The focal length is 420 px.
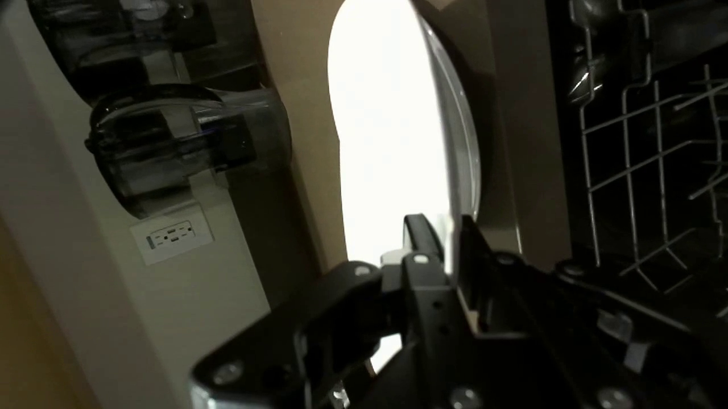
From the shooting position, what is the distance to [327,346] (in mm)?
107

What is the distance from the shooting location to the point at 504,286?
11.7cm

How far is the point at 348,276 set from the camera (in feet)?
0.384

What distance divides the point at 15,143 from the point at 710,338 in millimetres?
820

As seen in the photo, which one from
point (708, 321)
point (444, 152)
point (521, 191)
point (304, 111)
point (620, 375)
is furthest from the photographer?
point (304, 111)

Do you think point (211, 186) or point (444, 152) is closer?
point (444, 152)

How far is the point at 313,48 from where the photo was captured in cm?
44.0

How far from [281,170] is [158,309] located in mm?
337

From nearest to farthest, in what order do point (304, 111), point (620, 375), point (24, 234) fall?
point (620, 375) → point (304, 111) → point (24, 234)

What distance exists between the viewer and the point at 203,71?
63.5 centimetres

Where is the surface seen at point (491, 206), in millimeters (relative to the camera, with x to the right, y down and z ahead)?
(75, 1, 250)

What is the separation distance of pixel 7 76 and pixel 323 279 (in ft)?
2.435

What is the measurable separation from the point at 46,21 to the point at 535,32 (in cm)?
56.4

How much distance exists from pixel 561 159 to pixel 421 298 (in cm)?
18.1

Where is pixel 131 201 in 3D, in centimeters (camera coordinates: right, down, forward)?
(-32.3, -0.5, 57.2)

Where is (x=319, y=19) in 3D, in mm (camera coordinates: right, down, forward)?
(-45, -178, 399)

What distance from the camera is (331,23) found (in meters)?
0.374

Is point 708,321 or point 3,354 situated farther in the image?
point 3,354

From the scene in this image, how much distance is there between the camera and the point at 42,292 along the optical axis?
68.3 centimetres

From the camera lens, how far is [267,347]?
9.0 cm

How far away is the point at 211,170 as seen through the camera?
0.641 metres

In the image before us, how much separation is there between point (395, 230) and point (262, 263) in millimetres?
628

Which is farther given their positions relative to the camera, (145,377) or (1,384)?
(145,377)
